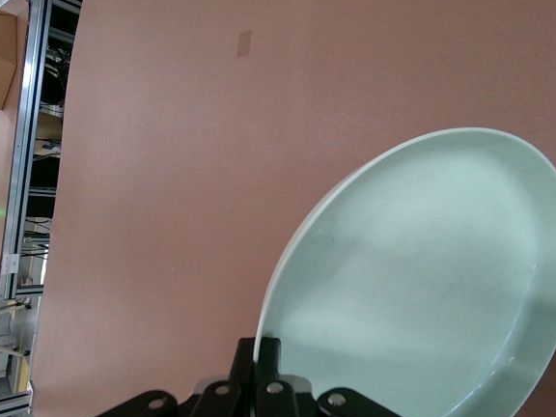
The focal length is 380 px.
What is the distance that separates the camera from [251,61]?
421 millimetres

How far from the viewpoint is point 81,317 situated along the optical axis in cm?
75.4

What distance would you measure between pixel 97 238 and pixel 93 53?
401 mm

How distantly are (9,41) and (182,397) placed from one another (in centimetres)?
163.5

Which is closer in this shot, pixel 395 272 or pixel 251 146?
pixel 395 272

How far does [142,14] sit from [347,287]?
0.654 meters

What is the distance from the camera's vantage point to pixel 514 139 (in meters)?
0.147

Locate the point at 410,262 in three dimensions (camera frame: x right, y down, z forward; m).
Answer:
(0.058, 0.023, 0.162)

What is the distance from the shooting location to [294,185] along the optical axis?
361mm

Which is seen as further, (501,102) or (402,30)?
(402,30)

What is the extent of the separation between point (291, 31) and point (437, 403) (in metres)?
0.344

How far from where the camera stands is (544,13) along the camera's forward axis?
22.4 centimetres

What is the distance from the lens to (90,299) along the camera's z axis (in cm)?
72.5

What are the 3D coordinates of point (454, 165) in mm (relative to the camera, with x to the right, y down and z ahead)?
(72, -17, 151)

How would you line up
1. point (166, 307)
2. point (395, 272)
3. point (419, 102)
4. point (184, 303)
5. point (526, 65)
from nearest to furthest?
point (395, 272), point (526, 65), point (419, 102), point (184, 303), point (166, 307)

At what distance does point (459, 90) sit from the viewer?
25.7 centimetres

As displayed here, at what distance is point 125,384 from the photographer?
1.945ft

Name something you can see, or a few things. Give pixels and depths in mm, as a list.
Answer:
- green plate [424,280]: 167 mm
